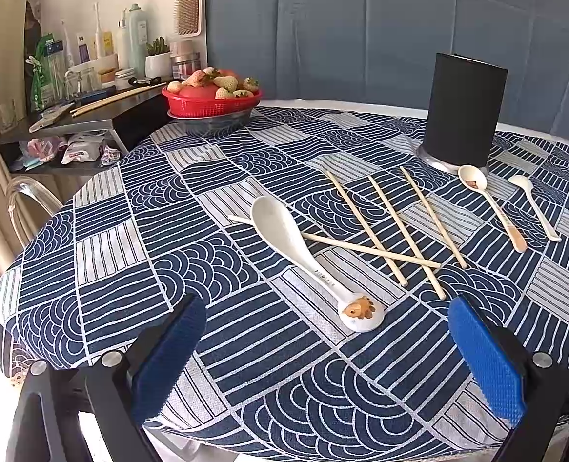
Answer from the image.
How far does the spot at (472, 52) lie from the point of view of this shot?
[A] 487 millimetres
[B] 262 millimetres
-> [A]
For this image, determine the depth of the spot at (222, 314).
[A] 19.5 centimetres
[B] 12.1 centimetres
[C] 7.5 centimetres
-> [A]
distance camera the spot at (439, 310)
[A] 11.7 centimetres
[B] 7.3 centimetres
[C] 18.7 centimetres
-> [C]
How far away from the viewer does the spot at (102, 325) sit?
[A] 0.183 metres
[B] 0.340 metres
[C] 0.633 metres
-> [A]
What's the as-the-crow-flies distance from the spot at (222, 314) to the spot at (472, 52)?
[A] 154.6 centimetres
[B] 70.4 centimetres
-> [B]
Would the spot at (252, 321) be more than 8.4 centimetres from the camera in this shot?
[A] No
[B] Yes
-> [B]
